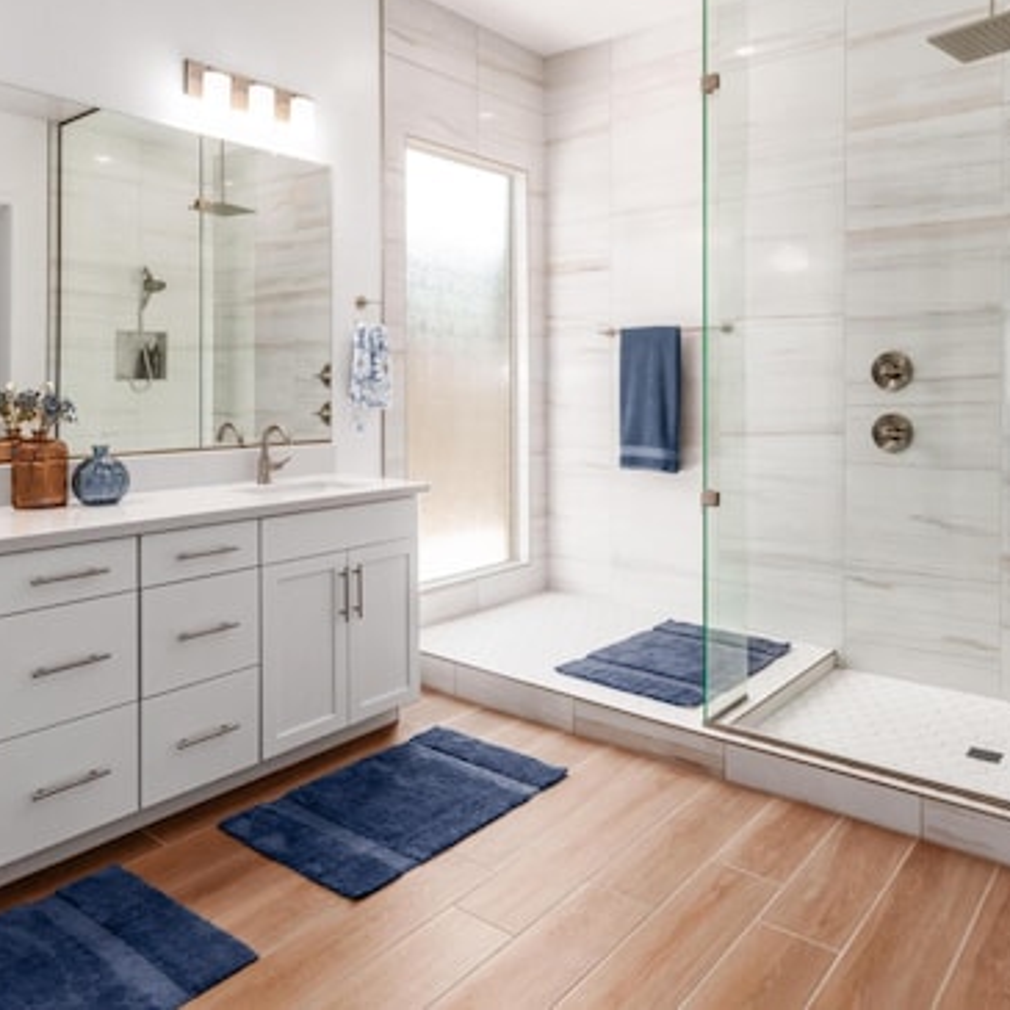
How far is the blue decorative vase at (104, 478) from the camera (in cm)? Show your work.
Edge pixels: (100, 444), (100, 506)
Real size ≈ 16.7 cm
Size in the image = 506 - 444 = 62 px
Focal length ≈ 910 px
Depth = focal length * real size / size in the image = 910 * 16.7 / 62 = 245.1 cm
